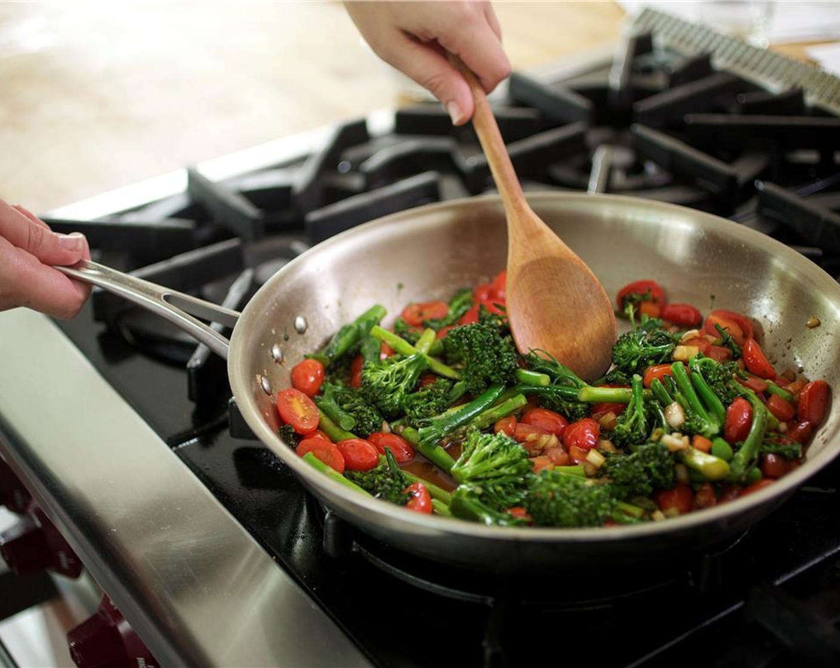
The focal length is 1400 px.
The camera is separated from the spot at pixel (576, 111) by 940 millimetres.
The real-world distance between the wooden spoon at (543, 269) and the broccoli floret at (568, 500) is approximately 177 millimetres.
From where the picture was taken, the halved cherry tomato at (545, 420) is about 682 millimetres away.
